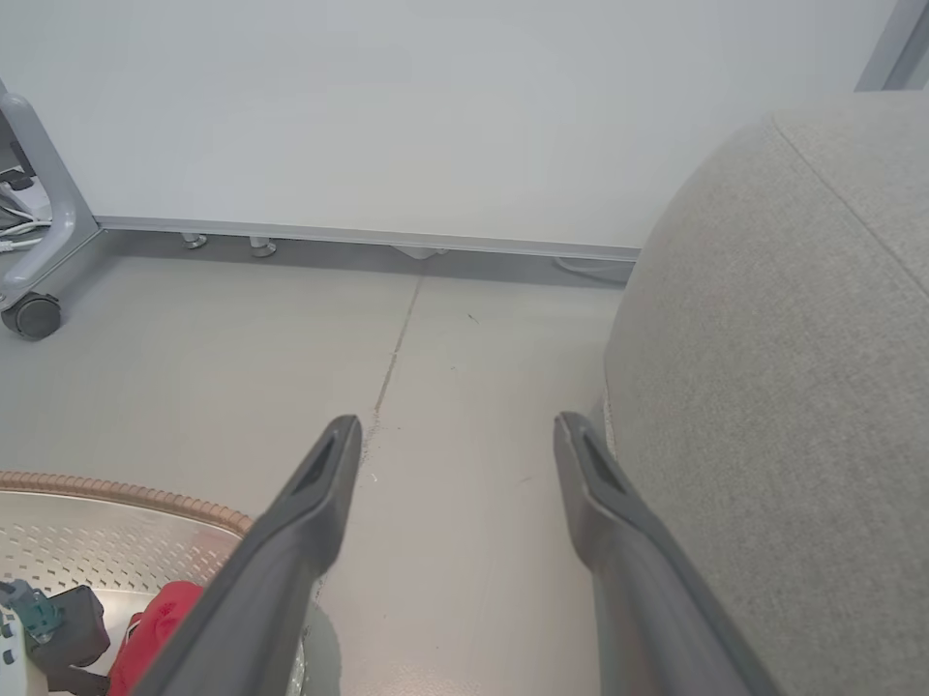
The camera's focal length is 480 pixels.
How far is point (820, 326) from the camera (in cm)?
16.2
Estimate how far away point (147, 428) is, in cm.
50.7
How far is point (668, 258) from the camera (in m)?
0.281
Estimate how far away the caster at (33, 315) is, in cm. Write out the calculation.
True size: about 5.5 cm
Opposite edges: (21, 298), (48, 336)
Apparent size = sqrt((48 - 21)^2 + (336 - 298)^2) = 47 px
Distance = focal length * true size / apparent size = 480 * 5.5 / 47 = 56.2 cm
